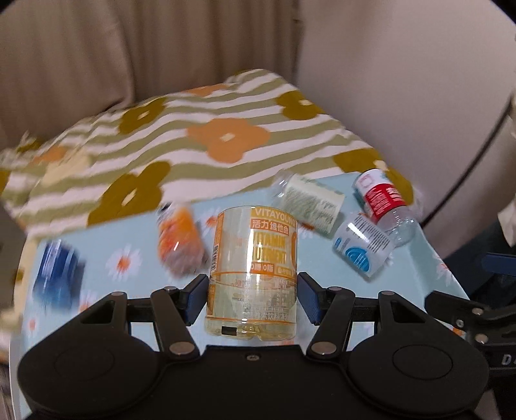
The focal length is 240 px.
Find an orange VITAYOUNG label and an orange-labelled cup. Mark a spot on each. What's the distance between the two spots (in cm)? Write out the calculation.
Orange VITAYOUNG label: at (255, 271), depth ~ 12.9 cm
Orange-labelled cup: at (181, 242), depth ~ 28.1 cm
Gap in the image plane ~ 8.8 cm
Depth gap = 28.1 - 12.9 = 15.2 cm
Total distance = sqrt(gap in the image plane**2 + depth gap**2) = sqrt(8.8**2 + 15.2**2) = 17.6 cm
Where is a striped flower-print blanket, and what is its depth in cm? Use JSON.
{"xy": [206, 129], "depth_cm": 83.4}
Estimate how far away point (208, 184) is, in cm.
65.3
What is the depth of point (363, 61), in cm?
75.0
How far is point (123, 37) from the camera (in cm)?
76.4
